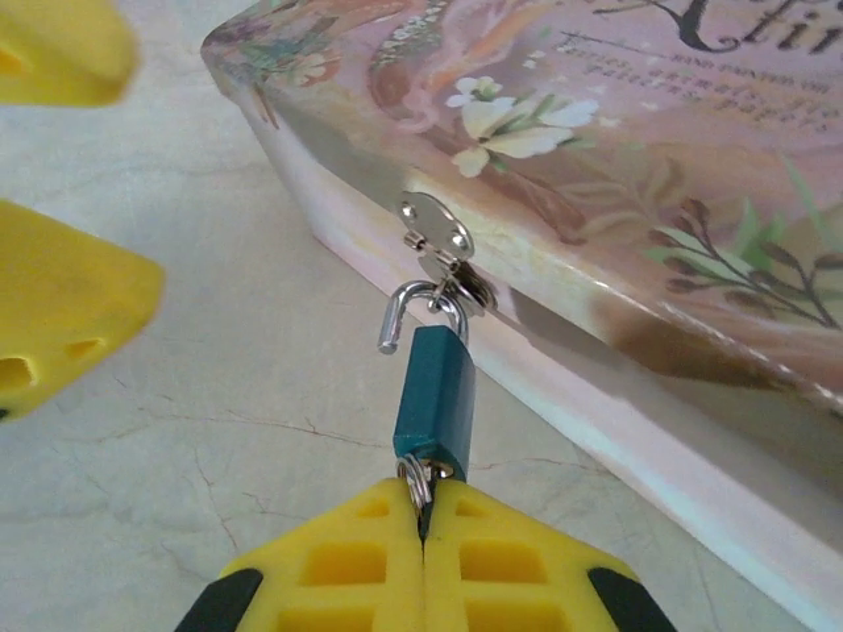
Input: How far must I push the gripper forward so the fingertips line up with the small blue padlock at 435,389 (mm)? A rough figure will do. Format: JSON
Output: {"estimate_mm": 10}
Input: How much more must the gripper move forward for its fingers to be level with the pink tin at 619,171 (mm)? A rough figure will do. Format: JSON
Output: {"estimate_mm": 29}
Input: does the gripper need to shift right to line up with the pink tin at 619,171
Format: JSON
Output: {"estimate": true}
Input: wrist view, how much up or down to line the jaws with the small blue padlock at 435,389 (mm)? A rough figure will do. Format: JSON Use signs: + is up.
Output: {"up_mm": 20}
Input: What is the lateral distance, with direction, from the gripper tips to the small blue padlock at 435,389 (mm)? A rough figure will do. Format: JSON Positive means right.
Output: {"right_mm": 2}
